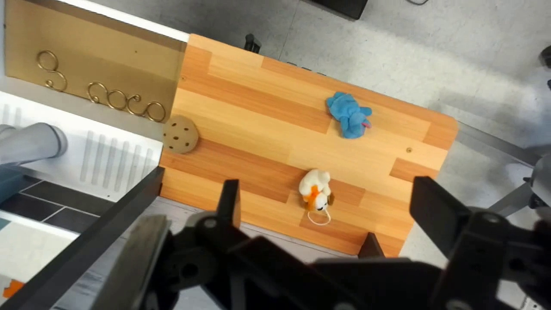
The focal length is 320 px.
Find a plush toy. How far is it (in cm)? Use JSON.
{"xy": [349, 113], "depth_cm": 44.4}
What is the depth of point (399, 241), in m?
0.505
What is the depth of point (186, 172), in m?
0.486
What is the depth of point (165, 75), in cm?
55.4
